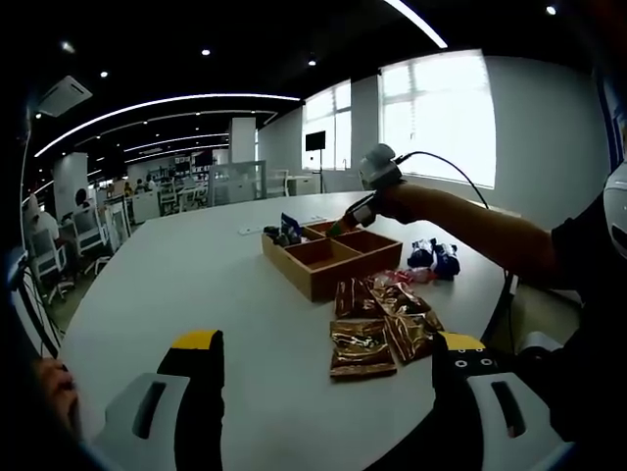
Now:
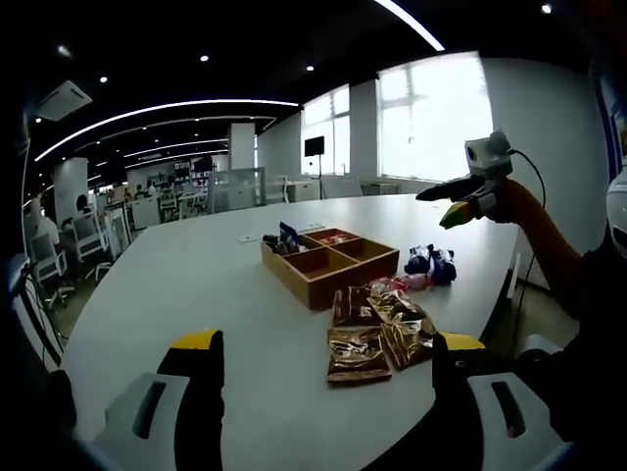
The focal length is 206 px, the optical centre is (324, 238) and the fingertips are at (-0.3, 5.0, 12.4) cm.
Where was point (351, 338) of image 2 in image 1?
[355, 331]
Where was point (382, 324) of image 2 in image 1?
[386, 317]
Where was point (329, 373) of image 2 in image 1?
[332, 367]
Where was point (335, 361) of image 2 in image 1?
[338, 355]
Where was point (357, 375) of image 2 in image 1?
[361, 369]
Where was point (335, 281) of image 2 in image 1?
[338, 272]
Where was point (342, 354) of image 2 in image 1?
[345, 347]
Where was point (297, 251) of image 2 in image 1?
[299, 242]
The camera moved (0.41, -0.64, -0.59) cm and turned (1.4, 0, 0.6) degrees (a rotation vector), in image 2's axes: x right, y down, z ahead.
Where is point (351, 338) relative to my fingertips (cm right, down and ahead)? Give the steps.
Same point in image 1: (355, 331)
Lens distortion: small
Corrected for the turn = (355, 331) rotated by (-1.4, 0, -0.6) degrees = (356, 337)
Disparity in x = 356 − 351 = 5 px, too small to triangulate
Estimated depth ≈ 21.2 cm
Right of the camera ≈ 3.0 cm
Down from the camera ≈ 11.3 cm
From the fingertips = (right, down, depth) − fingertips = (3.0, 11.3, 21.2) − (-0.3, 5.0, 12.4) = (3.3, 6.3, 8.8) cm
Between the fingers? no
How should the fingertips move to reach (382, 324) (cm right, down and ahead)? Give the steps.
Same point in image 1: (386, 317)
Lens distortion: small
Corrected for the turn = (386, 317) rotated by (-1.4, 0, -0.6) degrees = (387, 322)
Disparity in x = 387 − 382 = 5 px, too small to triangulate
Estimated depth ≈ 22.8 cm
Right of the camera ≈ 7.0 cm
Down from the camera ≈ 10.4 cm
From the fingertips = (right, down, depth) − fingertips = (7.0, 10.4, 22.8) − (-0.3, 5.0, 12.4) = (7.3, 5.4, 10.4) cm
Between the fingers? no
